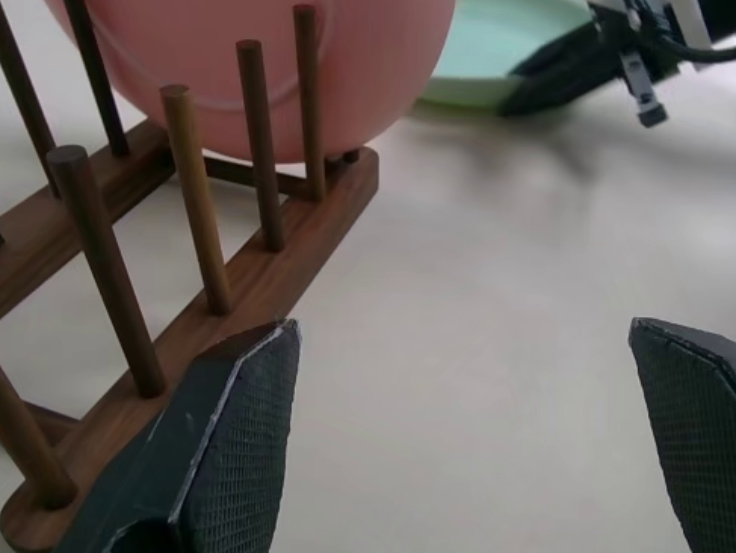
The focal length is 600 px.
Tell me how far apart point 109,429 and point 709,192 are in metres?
0.298

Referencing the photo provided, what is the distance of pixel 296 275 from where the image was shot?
0.233 meters

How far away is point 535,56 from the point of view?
34.0cm

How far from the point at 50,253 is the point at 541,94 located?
0.843 ft

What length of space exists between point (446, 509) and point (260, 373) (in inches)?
4.11

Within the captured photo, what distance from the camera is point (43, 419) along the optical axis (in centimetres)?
17.8

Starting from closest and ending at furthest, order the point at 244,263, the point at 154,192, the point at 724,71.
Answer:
the point at 244,263 < the point at 154,192 < the point at 724,71

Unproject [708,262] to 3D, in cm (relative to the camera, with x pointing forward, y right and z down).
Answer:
(25.8, 15.4, -0.7)

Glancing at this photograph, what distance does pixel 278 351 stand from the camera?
0.093 meters

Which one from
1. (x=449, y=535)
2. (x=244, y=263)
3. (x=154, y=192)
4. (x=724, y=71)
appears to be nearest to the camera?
(x=449, y=535)

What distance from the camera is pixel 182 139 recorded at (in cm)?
16.2

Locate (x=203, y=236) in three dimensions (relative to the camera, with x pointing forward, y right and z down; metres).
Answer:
(0.182, -0.049, -0.012)

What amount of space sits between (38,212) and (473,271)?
0.180 metres

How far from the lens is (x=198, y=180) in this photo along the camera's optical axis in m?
0.170

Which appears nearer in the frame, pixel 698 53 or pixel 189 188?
pixel 189 188

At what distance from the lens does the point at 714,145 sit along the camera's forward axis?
34.1 cm

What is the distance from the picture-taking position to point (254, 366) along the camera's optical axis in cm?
8.2

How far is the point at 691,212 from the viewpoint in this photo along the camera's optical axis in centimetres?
28.7

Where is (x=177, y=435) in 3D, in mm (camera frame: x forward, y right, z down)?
(67, -21, 18)

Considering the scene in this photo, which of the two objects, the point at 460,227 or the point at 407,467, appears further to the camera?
the point at 460,227

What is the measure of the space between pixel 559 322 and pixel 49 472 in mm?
173

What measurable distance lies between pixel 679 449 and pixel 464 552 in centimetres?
9.1
